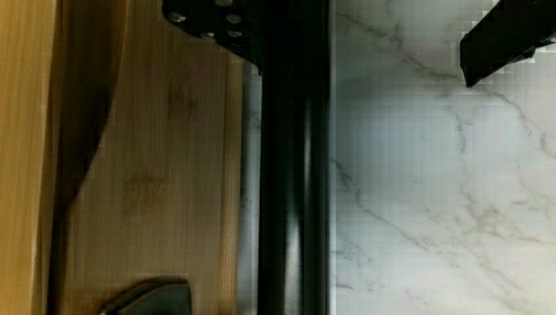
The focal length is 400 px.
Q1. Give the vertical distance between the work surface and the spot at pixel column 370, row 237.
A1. 0.0 inches

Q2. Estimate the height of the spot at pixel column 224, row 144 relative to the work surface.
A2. 1.1 inches

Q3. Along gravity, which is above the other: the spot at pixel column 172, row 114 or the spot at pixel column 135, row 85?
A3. the spot at pixel column 135, row 85

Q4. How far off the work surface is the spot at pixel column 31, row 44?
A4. 5.2 inches

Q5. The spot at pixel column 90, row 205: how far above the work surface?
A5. 4.5 inches

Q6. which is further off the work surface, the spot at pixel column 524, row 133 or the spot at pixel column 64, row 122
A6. the spot at pixel column 64, row 122

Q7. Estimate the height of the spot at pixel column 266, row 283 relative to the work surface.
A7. 3.6 inches

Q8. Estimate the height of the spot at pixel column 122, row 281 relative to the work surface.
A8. 3.9 inches

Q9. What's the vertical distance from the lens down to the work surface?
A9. 8.1 inches

